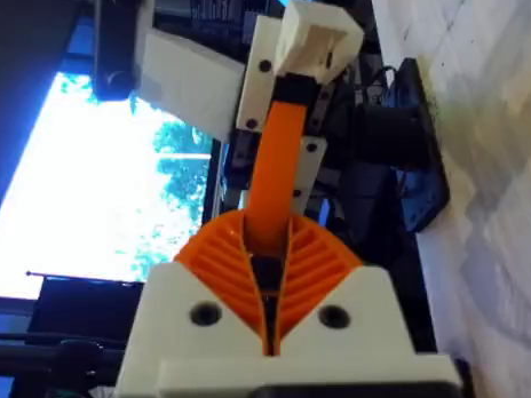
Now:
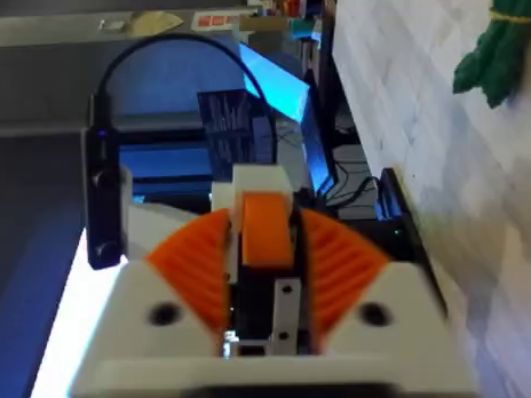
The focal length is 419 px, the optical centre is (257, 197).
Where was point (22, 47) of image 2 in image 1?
out of view
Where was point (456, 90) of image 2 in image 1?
out of view
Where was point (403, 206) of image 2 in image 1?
[421, 96]
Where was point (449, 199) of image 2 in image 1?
[485, 87]
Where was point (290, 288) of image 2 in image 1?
[315, 144]
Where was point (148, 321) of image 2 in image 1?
on the gripper
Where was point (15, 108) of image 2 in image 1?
out of view
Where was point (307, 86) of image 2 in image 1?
out of view
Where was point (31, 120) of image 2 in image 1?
out of view
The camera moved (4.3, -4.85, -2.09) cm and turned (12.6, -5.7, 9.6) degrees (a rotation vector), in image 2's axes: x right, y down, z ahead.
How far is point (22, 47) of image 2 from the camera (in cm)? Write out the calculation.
In image 1: out of view, so can't triangulate
Estimated depth ≈ 245.8 cm
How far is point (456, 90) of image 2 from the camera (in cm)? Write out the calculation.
In image 1: out of view, so can't triangulate
Estimated depth ≈ 26.9 cm
